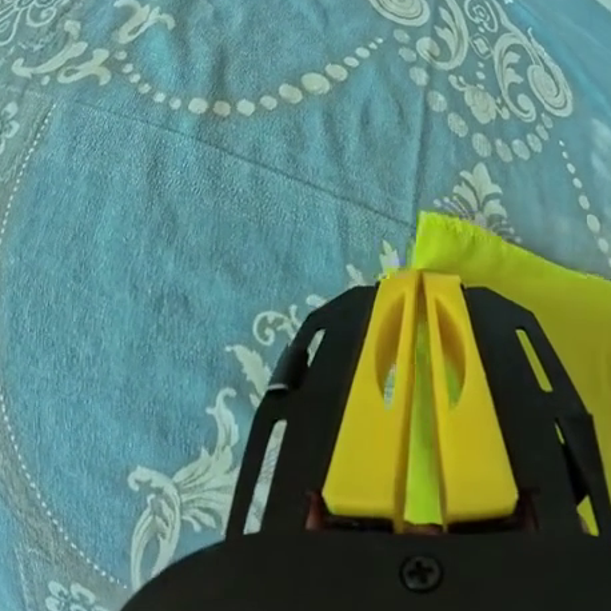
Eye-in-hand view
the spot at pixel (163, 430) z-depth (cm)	29.8
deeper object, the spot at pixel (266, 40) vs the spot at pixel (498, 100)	spot at pixel (498, 100)
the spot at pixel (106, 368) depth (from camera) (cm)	29.8
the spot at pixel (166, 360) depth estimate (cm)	30.8
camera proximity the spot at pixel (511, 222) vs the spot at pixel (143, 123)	spot at pixel (143, 123)
